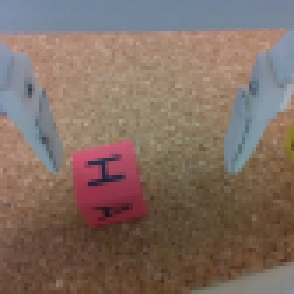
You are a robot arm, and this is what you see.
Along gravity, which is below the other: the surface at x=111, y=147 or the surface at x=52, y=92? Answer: The surface at x=52, y=92.
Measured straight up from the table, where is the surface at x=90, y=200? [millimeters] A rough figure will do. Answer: 33 millimeters.
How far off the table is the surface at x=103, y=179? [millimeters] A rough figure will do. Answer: 34 millimeters.
